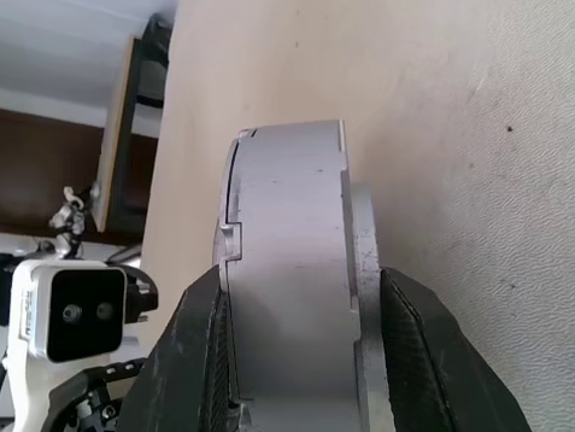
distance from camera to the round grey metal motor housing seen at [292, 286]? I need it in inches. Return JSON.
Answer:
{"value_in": 3.5}
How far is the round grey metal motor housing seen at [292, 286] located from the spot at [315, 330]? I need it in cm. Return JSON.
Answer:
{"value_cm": 0.9}
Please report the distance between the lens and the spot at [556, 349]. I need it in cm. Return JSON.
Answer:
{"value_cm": 11.8}
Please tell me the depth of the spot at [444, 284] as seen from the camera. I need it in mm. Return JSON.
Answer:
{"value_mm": 153}
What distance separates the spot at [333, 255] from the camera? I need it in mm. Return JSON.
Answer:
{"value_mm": 88}
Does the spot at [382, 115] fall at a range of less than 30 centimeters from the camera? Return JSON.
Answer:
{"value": true}
